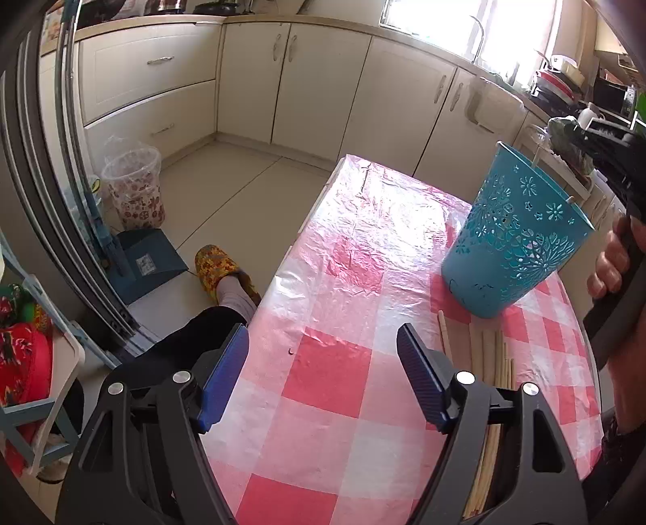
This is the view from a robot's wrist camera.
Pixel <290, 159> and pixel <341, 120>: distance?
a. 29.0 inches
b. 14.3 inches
b

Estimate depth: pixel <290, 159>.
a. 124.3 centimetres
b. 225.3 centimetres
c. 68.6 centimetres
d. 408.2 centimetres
a

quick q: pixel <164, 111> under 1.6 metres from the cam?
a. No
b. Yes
b

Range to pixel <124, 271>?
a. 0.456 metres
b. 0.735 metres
a

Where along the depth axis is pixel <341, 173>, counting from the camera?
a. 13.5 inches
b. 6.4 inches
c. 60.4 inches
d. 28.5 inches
a

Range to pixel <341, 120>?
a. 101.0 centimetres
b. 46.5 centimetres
a

